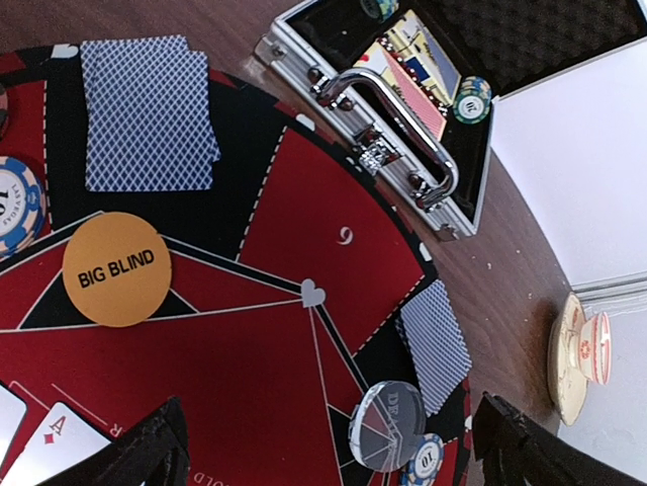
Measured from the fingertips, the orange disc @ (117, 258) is 11 cm away.
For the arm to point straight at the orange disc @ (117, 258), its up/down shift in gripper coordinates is 3 cm up.
